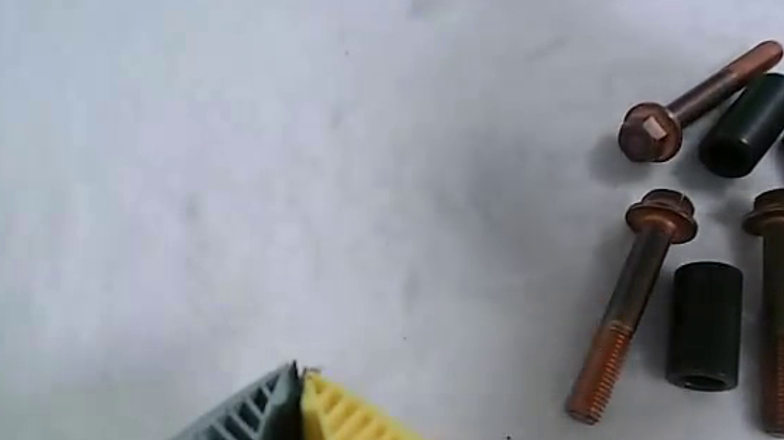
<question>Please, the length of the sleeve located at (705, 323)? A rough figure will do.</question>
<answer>Around 4 centimeters, longest side.</answer>
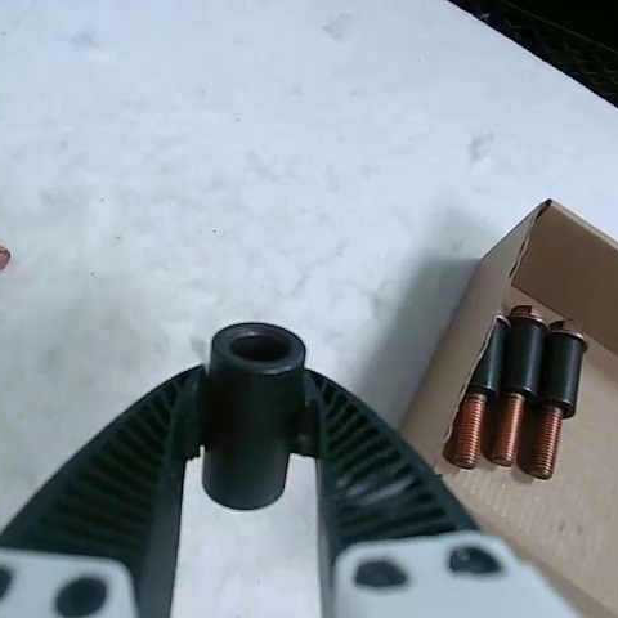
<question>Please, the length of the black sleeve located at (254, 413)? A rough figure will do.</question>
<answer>Around 4 centimeters, longest side.</answer>
